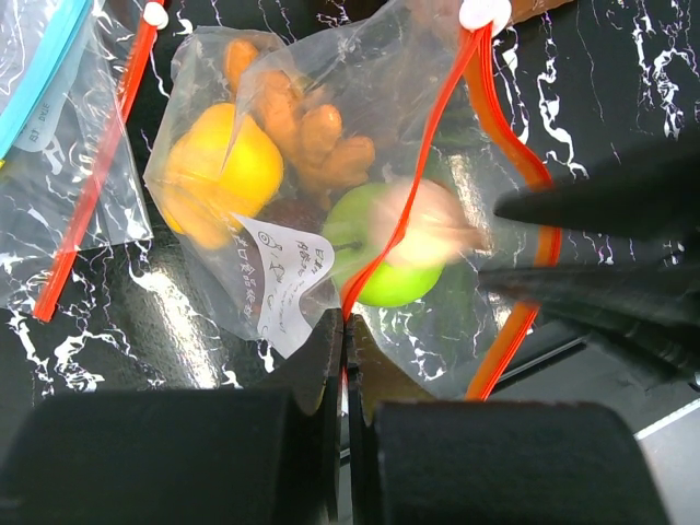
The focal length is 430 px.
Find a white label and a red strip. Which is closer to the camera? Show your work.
White label: pixel (295, 261), depth ≈ 17.9 cm
Red strip: pixel (147, 33), depth ≈ 31.4 cm
Compare the depths: 17.9 < 31.4
Answer: white label
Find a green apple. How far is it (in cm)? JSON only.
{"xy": [392, 287], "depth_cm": 25.5}
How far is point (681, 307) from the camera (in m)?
0.120
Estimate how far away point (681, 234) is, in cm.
17.3
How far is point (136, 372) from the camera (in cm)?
33.9
